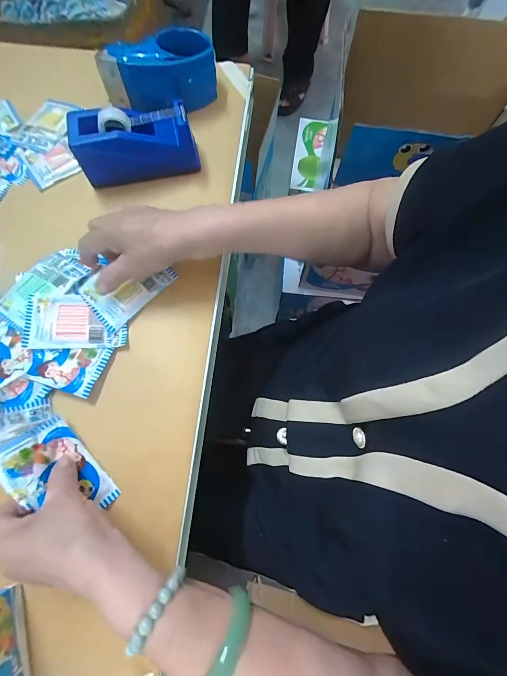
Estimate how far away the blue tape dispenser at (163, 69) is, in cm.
44.8
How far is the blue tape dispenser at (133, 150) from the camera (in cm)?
40.6
